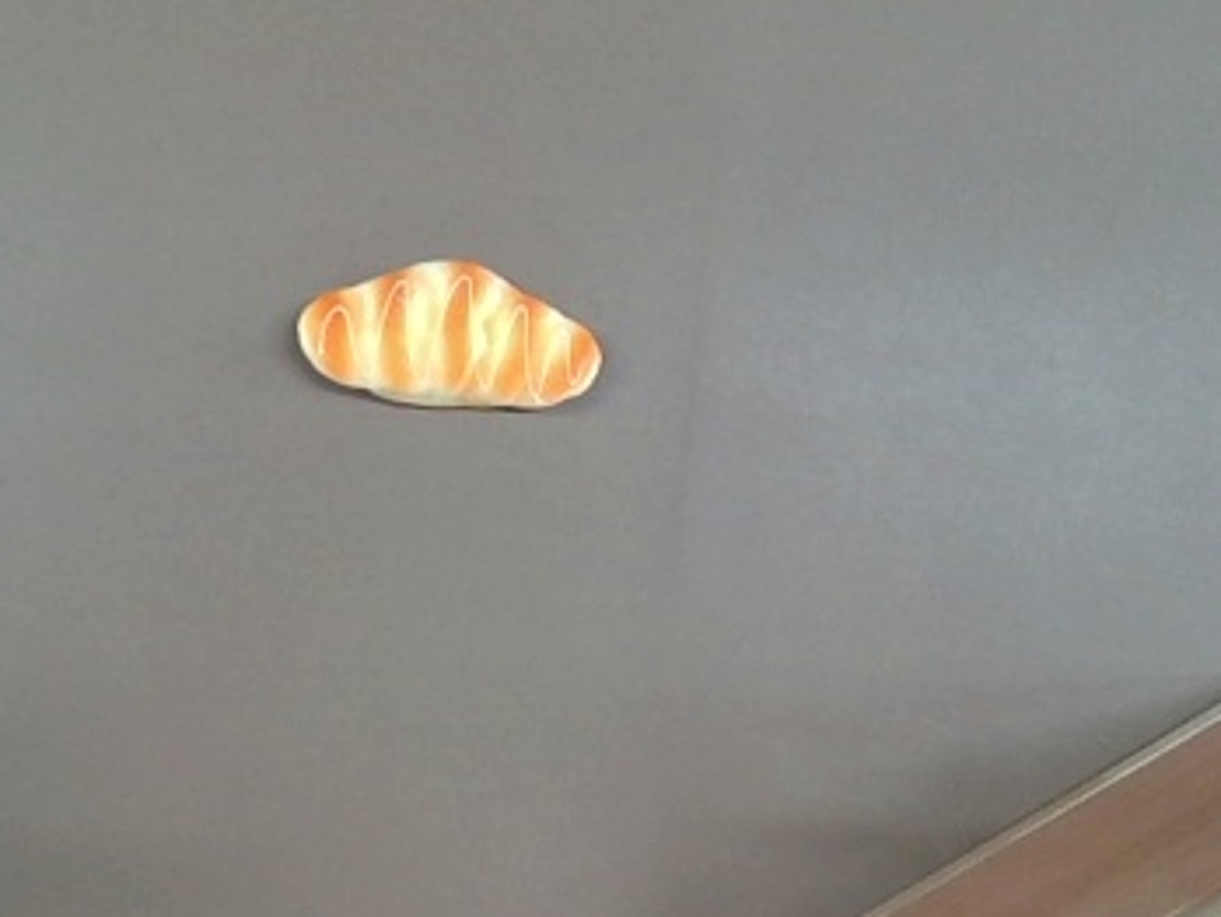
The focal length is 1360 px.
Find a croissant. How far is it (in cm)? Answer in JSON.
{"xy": [442, 334], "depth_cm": 60.6}
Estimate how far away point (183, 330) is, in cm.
62.4
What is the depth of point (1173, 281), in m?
0.630
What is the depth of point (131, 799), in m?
0.642
